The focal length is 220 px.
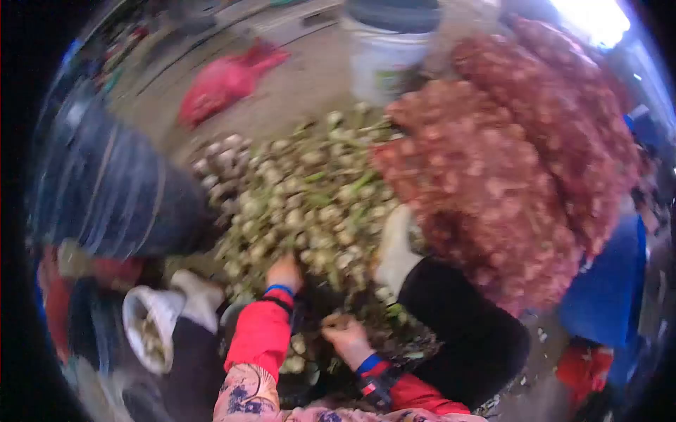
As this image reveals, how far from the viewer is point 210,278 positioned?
0.63m

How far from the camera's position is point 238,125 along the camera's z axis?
742mm

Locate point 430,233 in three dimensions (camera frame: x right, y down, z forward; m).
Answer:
(0.209, 0.048, 0.612)

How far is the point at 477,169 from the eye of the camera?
421 mm

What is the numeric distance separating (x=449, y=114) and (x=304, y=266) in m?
0.54

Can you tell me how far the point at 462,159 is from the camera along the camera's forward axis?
1.446 feet

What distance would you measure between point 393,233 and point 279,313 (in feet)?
1.22

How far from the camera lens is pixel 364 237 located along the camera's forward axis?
66.6 cm

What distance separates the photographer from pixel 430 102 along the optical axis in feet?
1.54

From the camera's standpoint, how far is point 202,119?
2.470ft

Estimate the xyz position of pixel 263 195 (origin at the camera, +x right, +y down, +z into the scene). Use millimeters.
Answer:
(-289, -64, 619)

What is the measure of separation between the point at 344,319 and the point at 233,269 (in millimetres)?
435

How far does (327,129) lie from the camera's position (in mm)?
733

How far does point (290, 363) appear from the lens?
490 millimetres

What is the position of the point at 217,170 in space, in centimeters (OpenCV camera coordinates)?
(-52.6, -17.6, 67.8)
